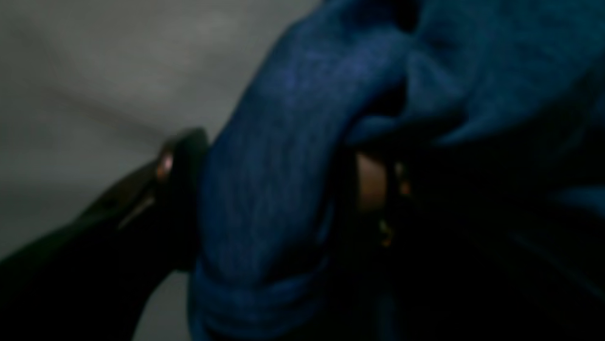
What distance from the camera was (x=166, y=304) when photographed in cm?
14.6

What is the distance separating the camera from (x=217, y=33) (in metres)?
0.144

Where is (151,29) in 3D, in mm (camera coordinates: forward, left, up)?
(144, 67, 62)

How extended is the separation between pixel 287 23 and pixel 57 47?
0.105 meters

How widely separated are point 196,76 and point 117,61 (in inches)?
1.46

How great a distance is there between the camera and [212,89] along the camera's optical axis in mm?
144

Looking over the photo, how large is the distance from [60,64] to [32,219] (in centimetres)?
7.3

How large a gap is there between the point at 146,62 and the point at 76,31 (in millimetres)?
36

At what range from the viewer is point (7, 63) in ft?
0.473

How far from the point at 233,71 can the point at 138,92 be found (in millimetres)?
44

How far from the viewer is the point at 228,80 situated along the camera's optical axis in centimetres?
14.5

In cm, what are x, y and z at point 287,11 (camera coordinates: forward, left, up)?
(14.4, 0.7, 6.8)

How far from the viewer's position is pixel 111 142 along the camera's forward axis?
5.71 inches

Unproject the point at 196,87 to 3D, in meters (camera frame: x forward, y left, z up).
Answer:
(0.144, 0.047, 0.037)

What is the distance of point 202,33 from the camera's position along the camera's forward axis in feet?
0.471

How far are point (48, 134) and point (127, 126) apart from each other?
3.9 centimetres

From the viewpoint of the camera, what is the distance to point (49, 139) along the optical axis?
145 millimetres

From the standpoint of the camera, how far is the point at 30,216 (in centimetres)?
14.6
